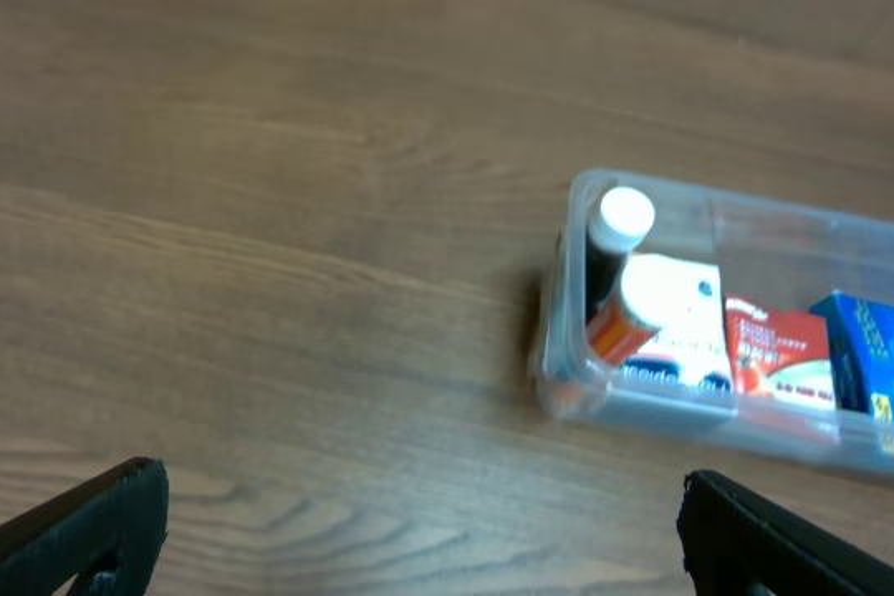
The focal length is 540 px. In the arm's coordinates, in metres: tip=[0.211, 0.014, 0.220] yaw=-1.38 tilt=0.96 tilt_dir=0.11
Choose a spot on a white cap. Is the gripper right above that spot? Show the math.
White cap: at (624, 212)
Where the gripper would land: (368, 556)
Offset right in the picture ≈ 0.121 m
Offset up in the picture ≈ 0.160 m
Picture right, in the arm's axes = (cos(yaw), sin(yaw)) = (cos(-1.38), sin(-1.38)) = (0.190, -0.982)
Picture up, in the arm's axes = (-sin(yaw), cos(yaw)) = (0.982, 0.190)
Move = offset right · picture right + offset up · picture up = 0.121 · (0.190, -0.982) + 0.160 · (0.982, 0.190) = (0.180, -0.088) m
Goal = tip + move = (0.211, 0.014) + (0.180, -0.088) = (0.391, -0.074) m
Distance to move = √(0.180² + (-0.088)²) = 0.200 m
Lined up (within 0.02 m)? 0.200 ≥ 0.02, so no
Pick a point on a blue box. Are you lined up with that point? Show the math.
Blue box: at (889, 340)
Where the gripper would land: (368, 556)
Offset right in the picture ≈ 0.341 m
Offset up in the picture ≈ 0.134 m
Picture right, in the arm's axes = (cos(yaw), sin(yaw)) = (cos(-1.38), sin(-1.38)) = (0.190, -0.982)
Picture up, in the arm's axes = (-sin(yaw), cos(yaw)) = (0.982, 0.190)
Move = offset right · picture right + offset up · picture up = 0.341 · (0.190, -0.982) + 0.134 · (0.982, 0.190) = (0.196, -0.309) m
Goal = tip + move = (0.211, 0.014) + (0.196, -0.309) = (0.407, -0.295) m
Distance to move = √(0.196² + (-0.309)²) = 0.366 m
Lined up (within 0.02 m)? 0.366 ≥ 0.02, so no
